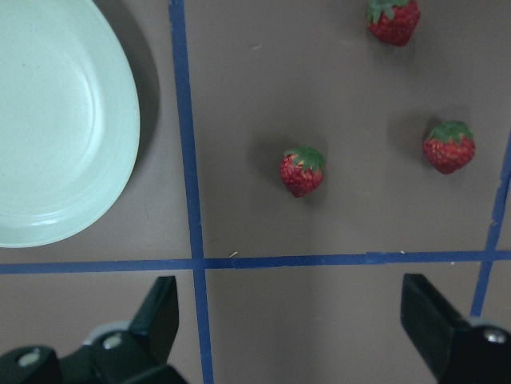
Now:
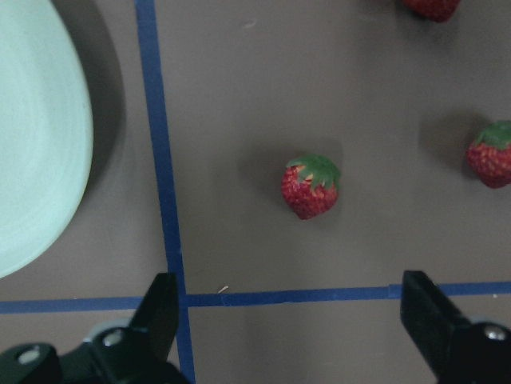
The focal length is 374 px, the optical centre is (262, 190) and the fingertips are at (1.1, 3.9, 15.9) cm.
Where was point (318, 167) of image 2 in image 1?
[308, 155]
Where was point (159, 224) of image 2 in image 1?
[184, 201]
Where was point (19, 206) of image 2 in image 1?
[76, 184]
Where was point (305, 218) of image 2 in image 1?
[297, 196]
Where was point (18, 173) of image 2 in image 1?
[77, 158]
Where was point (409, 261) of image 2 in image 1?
[382, 233]
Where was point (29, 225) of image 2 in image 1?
[85, 199]
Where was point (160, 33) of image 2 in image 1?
[190, 53]
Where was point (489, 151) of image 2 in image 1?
[438, 144]
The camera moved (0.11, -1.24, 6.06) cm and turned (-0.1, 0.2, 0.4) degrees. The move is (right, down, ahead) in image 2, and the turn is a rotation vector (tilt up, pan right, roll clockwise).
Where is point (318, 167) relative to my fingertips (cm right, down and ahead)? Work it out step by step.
In image 1: (308, 155)
Lens distortion: small
Without the rotation = (308, 155) rotated by (0.1, -0.2, -0.4) degrees = (306, 154)
Parallax in y = 154 - 167 = -13 px
Pixels from centre = 154 - 190 = -36 px
Depth = (focal length × move down - pixels from centre × move ahead) / parallax = (374 × (-1.24) - (-36) × 6.06) / (-13) = (-463.76 - (-218.16)) / (-13) = -245.6 / (-13) = 18.9 cm
Right of the camera = (x - centre x) × depth / focal length = (318 - 262) × 18.9 / 374 = 2.8 cm
Down from the camera = (y - centre y) × depth / focal length = (167 - 190) × 18.9 / 374 = -1.2 cm
From the fingertips = (right, down, depth) - fingertips = (2.8, -1.2, 18.9) - (1.1, 3.9, 15.9) = (1.7, -5.1, 3.0) cm
Between the fingers? no
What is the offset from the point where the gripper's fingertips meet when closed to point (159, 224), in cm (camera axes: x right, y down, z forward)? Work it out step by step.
In image 1: (184, 201)
Lens distortion: small
Without the rotation = (184, 201) rotated by (0.1, -0.2, -0.4) degrees = (183, 201)
Parallax in x = 183 - 159 = 24 px
Pixels from centre = 183 - 262 = -79 px
Depth = (focal length × move right - pixels from centre × move ahead) / parallax = (374 × 0.11 - (-79) × 6.06) / 24 = (41.14 - (-478.74)) / 24 = 519.88 / 24 = 21.7 cm
Right of the camera = (x - centre x) × depth / focal length = (159 - 262) × 21.7 / 374 = -6.0 cm
Down from the camera = (y - centre y) × depth / focal length = (224 - 190) × 21.7 / 374 = 2.0 cm
From the fingertips = (right, down, depth) - fingertips = (-6.0, 2.0, 21.7) - (1.1, 3.9, 15.9) = (-7.1, -1.9, 5.8) cm
Between the fingers? no
